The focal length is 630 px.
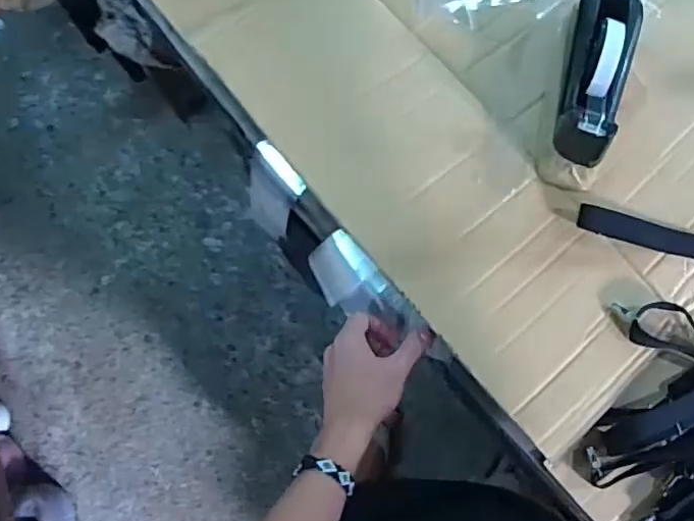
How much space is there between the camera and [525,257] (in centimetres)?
60.5

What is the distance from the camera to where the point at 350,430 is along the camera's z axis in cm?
51.5

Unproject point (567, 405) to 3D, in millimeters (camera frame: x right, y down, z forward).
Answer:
(206, 139, 557)

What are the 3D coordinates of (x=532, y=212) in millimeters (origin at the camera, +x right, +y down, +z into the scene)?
(188, -48, 618)

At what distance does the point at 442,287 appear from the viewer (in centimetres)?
60.1

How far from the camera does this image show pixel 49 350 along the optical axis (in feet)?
4.67

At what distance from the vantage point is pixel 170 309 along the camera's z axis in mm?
1432

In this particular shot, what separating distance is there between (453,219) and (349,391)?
0.20 m

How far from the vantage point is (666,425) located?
1.804 ft

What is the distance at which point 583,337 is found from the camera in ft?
1.89

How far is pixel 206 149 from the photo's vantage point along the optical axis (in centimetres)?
154.2

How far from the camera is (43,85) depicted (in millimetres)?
1556

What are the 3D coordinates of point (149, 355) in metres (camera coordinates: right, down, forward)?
(-0.468, 0.227, 1.421)
